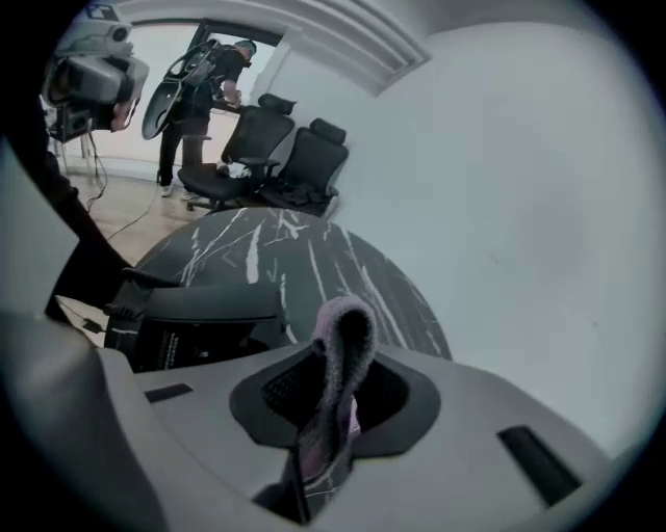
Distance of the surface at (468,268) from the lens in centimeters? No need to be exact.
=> 44 centimetres
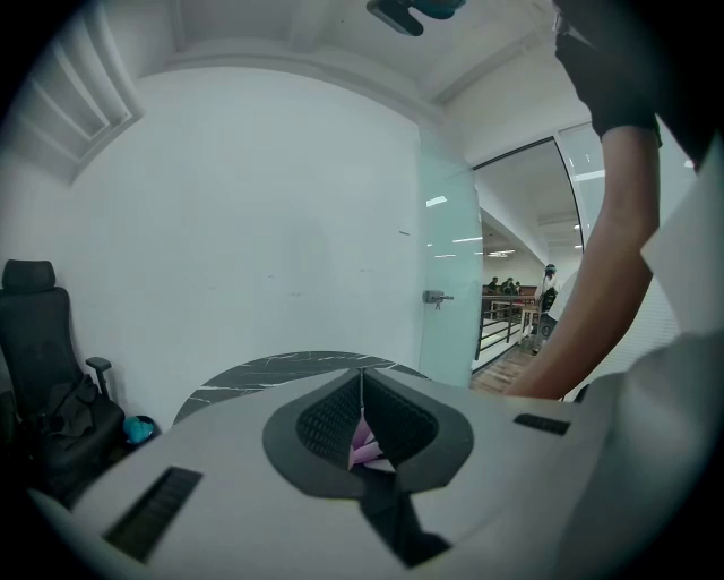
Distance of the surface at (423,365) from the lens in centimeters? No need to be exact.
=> 107 centimetres
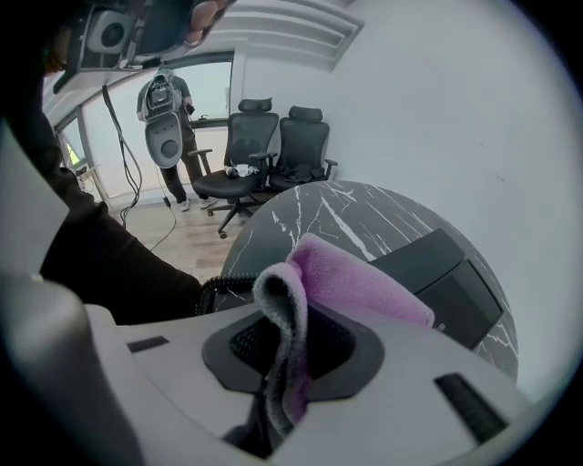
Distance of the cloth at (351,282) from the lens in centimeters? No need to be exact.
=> 10 centimetres
